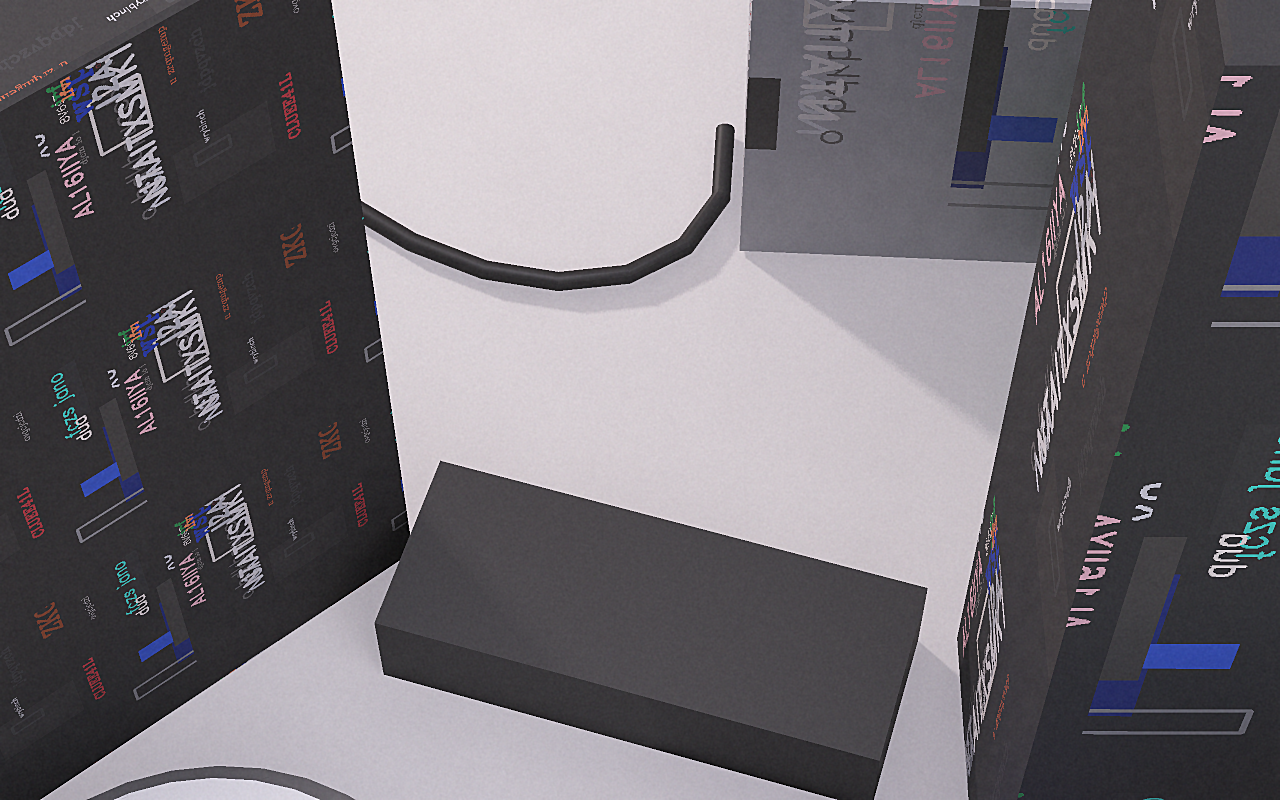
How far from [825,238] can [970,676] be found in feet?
0.337

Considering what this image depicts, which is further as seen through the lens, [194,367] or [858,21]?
[858,21]

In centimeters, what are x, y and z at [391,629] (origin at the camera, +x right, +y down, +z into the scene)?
(-4.3, 4.0, 45.4)

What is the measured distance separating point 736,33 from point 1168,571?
24.1 centimetres

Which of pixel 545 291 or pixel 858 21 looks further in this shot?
pixel 545 291

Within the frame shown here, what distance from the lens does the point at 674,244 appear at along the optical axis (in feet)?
1.698

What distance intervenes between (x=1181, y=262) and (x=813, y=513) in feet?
0.694

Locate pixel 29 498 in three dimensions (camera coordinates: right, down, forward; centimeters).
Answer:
(-9.1, 1.5, 39.2)

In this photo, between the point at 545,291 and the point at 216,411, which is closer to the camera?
the point at 216,411

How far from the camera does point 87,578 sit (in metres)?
0.417

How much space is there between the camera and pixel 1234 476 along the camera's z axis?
0.318 m

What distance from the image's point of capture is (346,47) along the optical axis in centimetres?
55.0

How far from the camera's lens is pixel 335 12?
556 millimetres

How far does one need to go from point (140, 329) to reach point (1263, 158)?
178mm

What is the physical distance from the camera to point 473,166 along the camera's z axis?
53.3 centimetres

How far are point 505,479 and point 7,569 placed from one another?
0.101 metres

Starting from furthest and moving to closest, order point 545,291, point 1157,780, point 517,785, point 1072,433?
point 545,291 → point 517,785 → point 1157,780 → point 1072,433

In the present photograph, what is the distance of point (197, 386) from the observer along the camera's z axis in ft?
1.313

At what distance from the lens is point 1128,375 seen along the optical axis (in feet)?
1.001

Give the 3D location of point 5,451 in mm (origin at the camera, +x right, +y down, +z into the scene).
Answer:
(-91, 7, 380)

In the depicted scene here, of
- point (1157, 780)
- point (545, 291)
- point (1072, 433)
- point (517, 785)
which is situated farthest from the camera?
point (545, 291)

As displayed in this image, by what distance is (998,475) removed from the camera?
41.8 centimetres

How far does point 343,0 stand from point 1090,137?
261 mm
